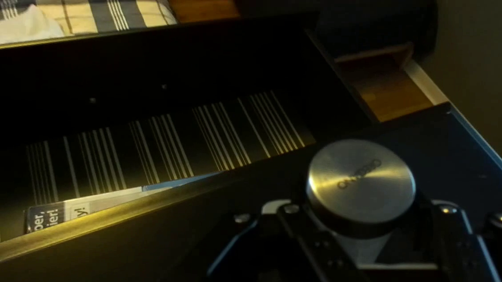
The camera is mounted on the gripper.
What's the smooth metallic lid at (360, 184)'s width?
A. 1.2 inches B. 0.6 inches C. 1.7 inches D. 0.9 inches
C
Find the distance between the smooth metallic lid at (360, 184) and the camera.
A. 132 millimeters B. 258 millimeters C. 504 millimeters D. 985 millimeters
A
